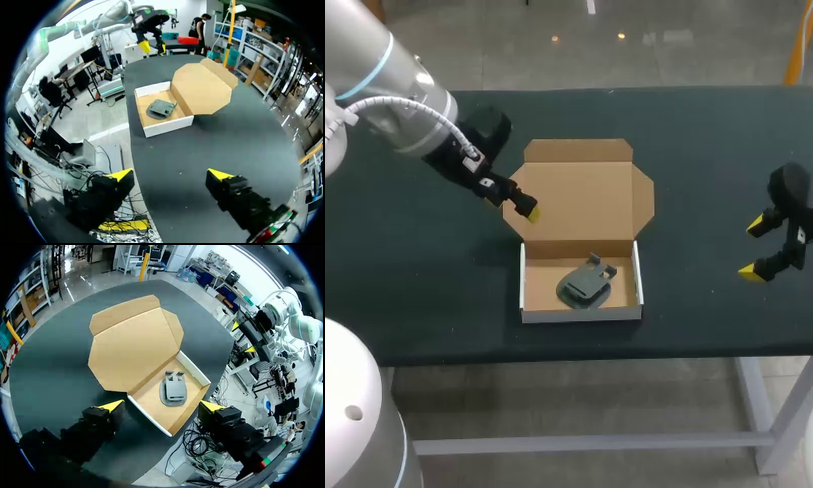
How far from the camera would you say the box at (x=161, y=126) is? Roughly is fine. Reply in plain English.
That's 0.3 m.
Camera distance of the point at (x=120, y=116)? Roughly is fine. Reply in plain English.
1.4 m, roughly.
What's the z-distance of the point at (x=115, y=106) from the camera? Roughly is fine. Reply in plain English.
Close to 1.5 m.
